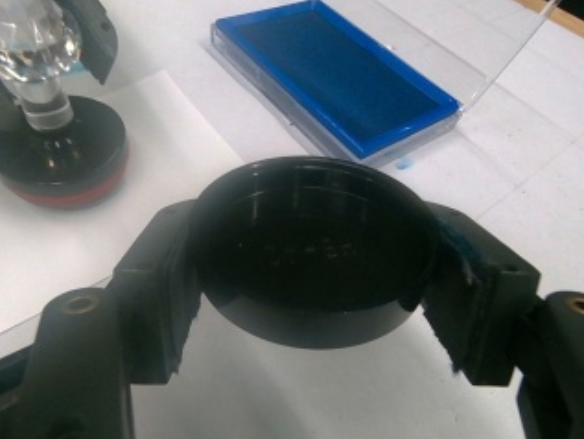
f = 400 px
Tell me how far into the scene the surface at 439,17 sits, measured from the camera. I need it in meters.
0.336 meters

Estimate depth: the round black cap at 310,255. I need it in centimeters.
10.2 centimeters

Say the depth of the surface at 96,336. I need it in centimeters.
5.9 centimeters

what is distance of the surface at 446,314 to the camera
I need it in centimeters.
8.8 centimeters

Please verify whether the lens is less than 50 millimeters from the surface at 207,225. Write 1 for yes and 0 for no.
0

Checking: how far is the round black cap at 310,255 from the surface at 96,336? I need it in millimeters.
56 millimeters

